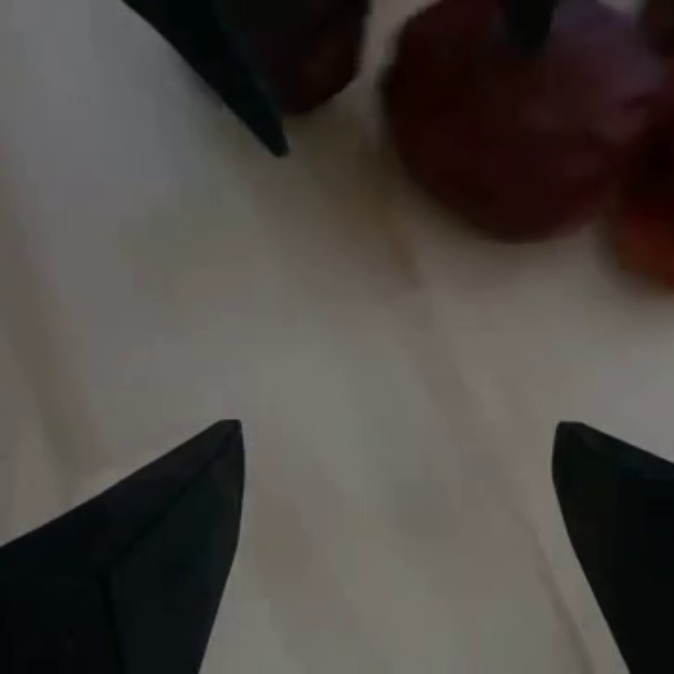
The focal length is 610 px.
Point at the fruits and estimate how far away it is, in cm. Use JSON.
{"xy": [519, 122], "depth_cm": 16.1}
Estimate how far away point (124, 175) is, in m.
0.214
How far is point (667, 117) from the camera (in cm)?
19.5
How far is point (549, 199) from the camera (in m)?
0.175
